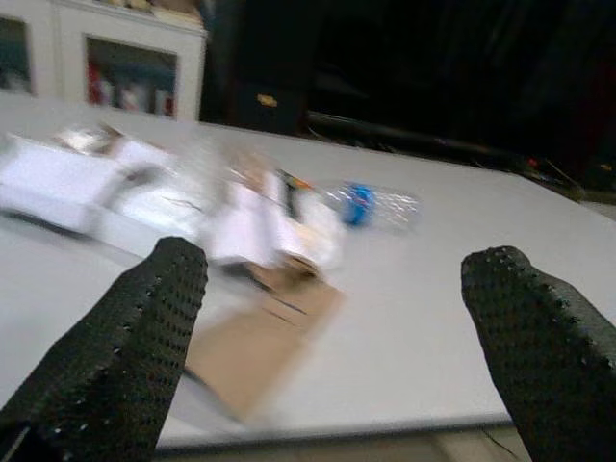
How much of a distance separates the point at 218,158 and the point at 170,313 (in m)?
0.36

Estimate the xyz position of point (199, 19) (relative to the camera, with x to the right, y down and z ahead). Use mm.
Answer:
(-313, -610, 1149)

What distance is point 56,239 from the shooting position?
32.0 centimetres

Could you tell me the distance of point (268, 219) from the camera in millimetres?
344

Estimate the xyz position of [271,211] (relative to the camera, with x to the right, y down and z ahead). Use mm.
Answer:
(-30, -13, 351)

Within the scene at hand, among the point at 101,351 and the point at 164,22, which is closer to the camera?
the point at 101,351

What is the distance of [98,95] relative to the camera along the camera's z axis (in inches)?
43.91

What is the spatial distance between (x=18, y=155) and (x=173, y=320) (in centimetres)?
35.9

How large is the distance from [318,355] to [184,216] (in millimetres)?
171

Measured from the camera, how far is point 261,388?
228 millimetres

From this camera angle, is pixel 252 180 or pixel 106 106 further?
pixel 106 106

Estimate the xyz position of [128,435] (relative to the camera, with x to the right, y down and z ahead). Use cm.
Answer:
(-2.8, 3.4, 6.2)

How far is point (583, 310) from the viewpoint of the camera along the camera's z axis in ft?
0.23

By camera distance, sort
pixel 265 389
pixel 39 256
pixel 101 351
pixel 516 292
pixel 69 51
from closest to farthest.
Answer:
pixel 101 351 < pixel 516 292 < pixel 265 389 < pixel 39 256 < pixel 69 51

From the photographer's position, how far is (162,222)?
333mm

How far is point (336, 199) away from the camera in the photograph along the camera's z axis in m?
0.47

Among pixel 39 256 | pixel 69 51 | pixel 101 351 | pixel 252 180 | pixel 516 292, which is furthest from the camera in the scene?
pixel 69 51

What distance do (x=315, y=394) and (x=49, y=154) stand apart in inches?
12.36

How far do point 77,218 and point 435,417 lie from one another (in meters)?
0.31

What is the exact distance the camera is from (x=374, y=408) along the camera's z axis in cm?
23.9

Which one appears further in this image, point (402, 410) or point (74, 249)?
point (74, 249)

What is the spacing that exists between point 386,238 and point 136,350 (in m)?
0.42

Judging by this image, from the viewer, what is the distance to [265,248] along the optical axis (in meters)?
0.33
